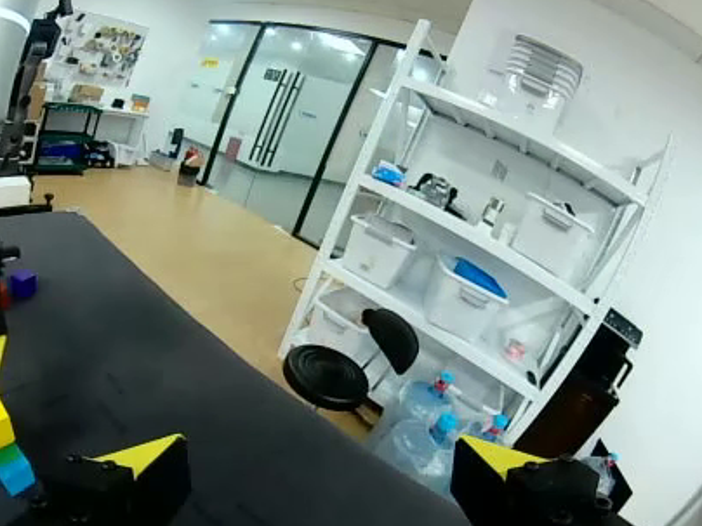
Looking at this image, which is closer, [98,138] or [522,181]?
[522,181]

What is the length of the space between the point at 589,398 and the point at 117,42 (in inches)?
190.31

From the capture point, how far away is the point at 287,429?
396 millimetres

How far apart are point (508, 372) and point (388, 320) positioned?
0.55 metres

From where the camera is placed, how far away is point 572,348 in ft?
3.92

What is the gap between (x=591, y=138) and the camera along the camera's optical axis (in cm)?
145.2

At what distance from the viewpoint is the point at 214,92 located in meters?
3.96

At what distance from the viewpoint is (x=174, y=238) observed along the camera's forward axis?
2580 millimetres

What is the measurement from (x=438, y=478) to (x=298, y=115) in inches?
138.96

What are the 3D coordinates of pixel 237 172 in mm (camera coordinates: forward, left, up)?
(4006, 1285, 1066)

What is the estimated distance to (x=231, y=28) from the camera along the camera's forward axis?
3669 millimetres

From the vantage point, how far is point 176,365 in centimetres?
41.0

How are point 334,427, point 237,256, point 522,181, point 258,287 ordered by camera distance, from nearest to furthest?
1. point 334,427
2. point 522,181
3. point 258,287
4. point 237,256

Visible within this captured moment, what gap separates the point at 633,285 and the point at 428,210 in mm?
1113

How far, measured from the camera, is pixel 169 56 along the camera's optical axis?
139.86 inches

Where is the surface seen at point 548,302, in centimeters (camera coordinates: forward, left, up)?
(161.7, -97.1, -16.9)

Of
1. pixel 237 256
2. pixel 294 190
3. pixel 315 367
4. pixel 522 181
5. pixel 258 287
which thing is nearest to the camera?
pixel 315 367

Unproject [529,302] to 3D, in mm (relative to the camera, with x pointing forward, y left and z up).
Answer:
(1651, -877, -174)

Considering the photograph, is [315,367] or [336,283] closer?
[315,367]

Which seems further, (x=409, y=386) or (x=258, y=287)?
(x=258, y=287)

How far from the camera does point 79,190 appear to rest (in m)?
2.69

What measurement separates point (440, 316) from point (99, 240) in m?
1.21

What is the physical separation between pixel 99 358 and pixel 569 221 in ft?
4.51
